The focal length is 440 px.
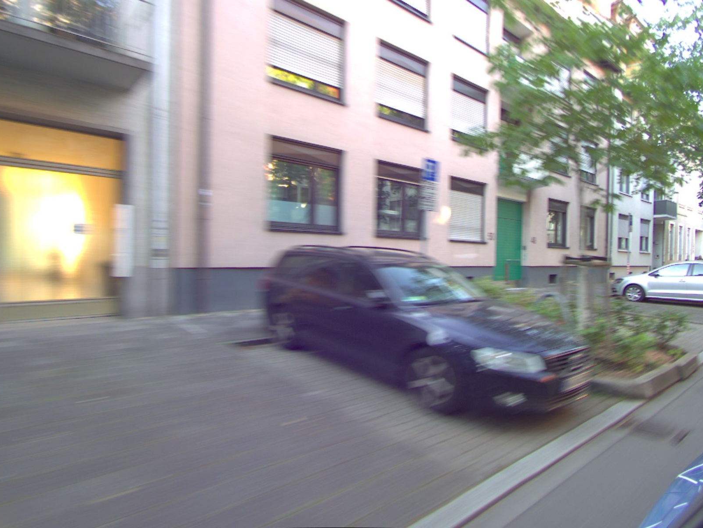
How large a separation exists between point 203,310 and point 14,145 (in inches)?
255

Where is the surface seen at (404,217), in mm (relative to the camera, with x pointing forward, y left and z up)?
(12236, -1477, 1249)

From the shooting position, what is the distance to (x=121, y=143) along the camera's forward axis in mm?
7549

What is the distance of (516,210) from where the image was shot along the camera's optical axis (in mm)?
16567

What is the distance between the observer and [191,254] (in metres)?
8.08

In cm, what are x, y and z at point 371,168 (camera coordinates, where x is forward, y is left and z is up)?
(1111, -52, 234)

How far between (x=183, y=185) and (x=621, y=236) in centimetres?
2311

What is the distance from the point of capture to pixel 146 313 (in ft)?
25.0

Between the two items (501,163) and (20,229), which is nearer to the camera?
(20,229)

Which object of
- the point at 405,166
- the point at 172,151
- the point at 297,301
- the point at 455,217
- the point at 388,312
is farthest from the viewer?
the point at 455,217

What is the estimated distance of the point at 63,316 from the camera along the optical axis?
704 centimetres

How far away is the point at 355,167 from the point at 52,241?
21.3ft

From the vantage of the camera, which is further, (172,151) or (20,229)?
(172,151)

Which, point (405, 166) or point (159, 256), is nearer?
point (159, 256)

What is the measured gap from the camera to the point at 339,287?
5.49 m

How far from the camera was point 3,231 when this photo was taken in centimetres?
657

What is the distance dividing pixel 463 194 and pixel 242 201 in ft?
26.1

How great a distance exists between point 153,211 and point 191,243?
852 millimetres

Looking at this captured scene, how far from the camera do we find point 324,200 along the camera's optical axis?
40.1 ft

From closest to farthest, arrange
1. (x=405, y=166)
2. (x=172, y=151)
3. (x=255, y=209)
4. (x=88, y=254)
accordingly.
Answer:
(x=88, y=254)
(x=172, y=151)
(x=255, y=209)
(x=405, y=166)

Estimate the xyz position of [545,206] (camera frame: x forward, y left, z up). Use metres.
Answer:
(17.47, -7.72, 2.21)

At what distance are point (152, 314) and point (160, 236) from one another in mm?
1330

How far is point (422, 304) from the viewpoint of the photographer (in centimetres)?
452
